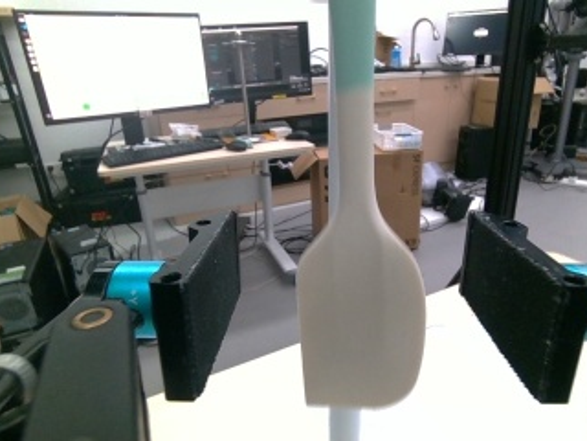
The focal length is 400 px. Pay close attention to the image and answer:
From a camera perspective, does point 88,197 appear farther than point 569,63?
No

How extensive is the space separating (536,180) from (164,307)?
3432 mm

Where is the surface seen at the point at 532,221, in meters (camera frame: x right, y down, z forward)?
(1.418, 0.005, 2.278)

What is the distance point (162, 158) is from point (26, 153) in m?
1.483

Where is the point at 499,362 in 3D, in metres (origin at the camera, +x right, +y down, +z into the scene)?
(0.229, 0.158, 0.428)

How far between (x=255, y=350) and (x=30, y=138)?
198.1 cm

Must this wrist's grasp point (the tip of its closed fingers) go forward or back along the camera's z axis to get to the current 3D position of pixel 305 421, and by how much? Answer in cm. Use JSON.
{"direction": "forward", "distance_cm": 25.4}

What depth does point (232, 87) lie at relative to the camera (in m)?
1.778

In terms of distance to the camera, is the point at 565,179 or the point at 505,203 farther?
the point at 565,179

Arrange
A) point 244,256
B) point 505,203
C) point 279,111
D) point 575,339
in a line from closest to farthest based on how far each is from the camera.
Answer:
point 575,339 → point 505,203 → point 244,256 → point 279,111

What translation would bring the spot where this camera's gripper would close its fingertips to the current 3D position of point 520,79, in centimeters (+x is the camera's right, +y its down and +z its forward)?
(65.6, -42.4, 102.8)

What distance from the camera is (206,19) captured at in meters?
2.494

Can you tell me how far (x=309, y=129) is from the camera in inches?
106.47

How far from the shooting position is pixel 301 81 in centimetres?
186.7

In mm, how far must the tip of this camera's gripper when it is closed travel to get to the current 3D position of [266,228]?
1979

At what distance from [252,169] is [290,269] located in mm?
767

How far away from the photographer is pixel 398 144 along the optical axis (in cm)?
184.3

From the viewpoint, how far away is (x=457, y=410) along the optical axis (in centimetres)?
37.6

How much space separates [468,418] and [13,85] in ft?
9.233

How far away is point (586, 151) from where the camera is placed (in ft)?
10.809

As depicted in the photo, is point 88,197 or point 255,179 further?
point 88,197

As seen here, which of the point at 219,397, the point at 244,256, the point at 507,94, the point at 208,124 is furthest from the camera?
the point at 208,124

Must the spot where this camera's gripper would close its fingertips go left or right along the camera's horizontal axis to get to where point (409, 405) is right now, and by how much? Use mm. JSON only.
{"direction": "right", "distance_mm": 100}

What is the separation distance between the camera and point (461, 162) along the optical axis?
2.928 m

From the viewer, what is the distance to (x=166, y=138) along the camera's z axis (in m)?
1.774

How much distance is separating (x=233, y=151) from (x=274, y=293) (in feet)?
2.081

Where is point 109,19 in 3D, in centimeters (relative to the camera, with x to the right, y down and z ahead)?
(-65.2, -71.3, 143.8)
